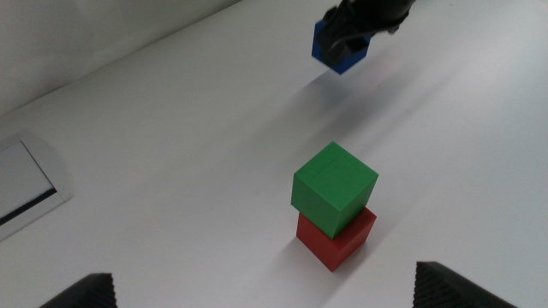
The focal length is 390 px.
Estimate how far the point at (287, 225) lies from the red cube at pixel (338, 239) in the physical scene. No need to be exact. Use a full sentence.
In the real scene, the red cube at pixel (338, 239) and the point at (287, 225) are separated by 8 centimeters, point to point.
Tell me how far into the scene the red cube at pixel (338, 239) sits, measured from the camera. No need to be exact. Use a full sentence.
The picture puts the red cube at pixel (338, 239) at a depth of 30 centimeters.
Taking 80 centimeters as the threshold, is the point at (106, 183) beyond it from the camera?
No.
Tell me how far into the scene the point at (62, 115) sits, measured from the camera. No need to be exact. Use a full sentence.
The point at (62, 115) is at a depth of 47 centimeters.
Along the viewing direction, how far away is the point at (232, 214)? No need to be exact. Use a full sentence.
Measured from the camera, the point at (232, 214) is 38 centimeters away.
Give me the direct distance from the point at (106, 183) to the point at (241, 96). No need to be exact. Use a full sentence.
Measured point to point, the point at (106, 183) and the point at (241, 96) are 18 centimeters apart.
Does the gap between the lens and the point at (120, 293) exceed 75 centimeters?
No.
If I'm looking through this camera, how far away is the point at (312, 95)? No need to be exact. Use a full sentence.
In this image, the depth of the point at (312, 95) is roughly 47 centimeters.
